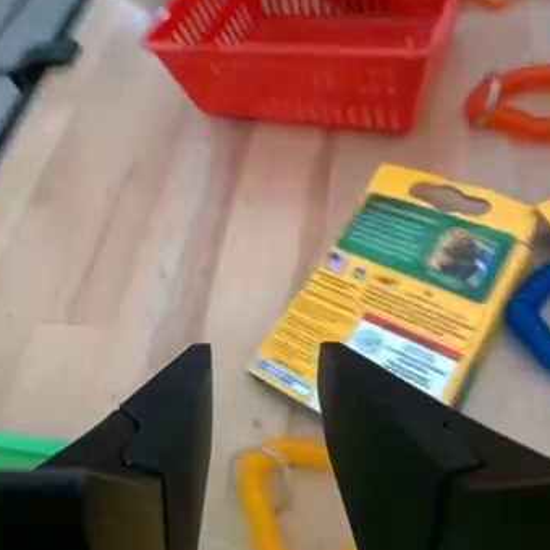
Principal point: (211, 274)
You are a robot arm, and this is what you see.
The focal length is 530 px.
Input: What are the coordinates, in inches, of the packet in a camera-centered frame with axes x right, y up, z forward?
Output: (2.8, -0.5, 7.9)
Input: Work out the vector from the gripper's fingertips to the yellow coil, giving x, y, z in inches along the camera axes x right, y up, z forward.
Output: (0.3, -2.2, 3.2)
